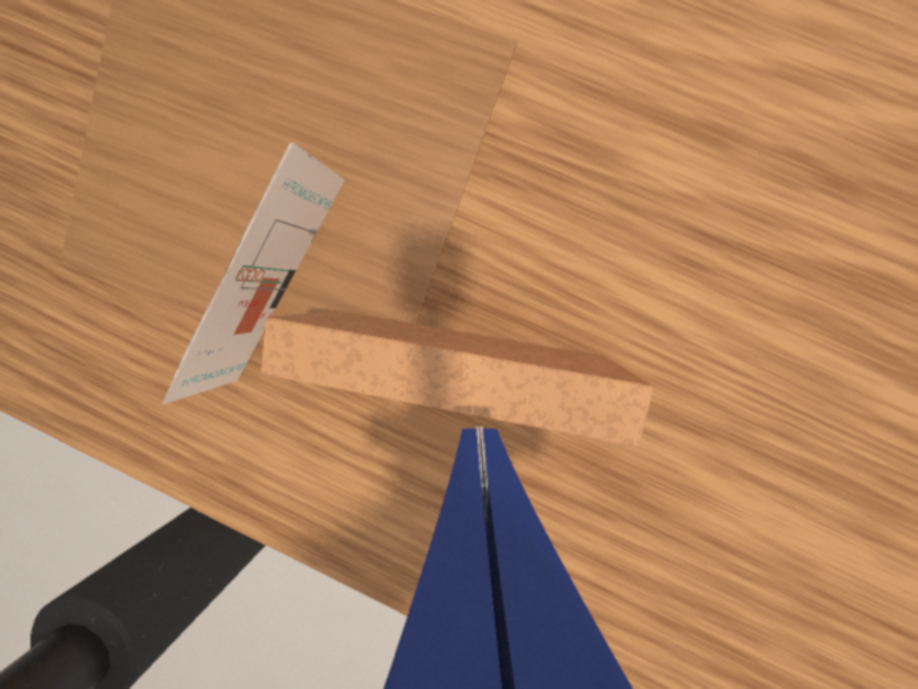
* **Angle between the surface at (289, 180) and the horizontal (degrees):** 90
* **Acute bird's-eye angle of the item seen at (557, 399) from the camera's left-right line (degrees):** 9
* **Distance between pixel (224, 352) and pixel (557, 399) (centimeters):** 19.6
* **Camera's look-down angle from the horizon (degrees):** 80
